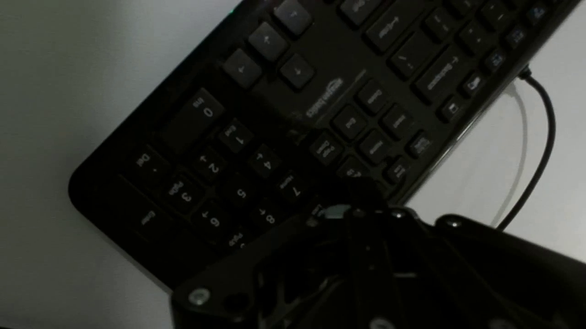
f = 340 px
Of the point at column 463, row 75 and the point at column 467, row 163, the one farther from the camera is the point at column 467, row 163.
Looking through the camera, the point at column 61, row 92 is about 16.2 centimeters away.
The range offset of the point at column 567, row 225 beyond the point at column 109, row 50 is 7.2 centimeters.
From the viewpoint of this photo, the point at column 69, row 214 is 16.7 centimeters away.
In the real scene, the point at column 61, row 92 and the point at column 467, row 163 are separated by 23.2 centimeters, point to point.
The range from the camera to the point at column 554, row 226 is 23.5 centimeters.
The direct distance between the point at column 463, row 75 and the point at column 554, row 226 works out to 13.6 centimeters.
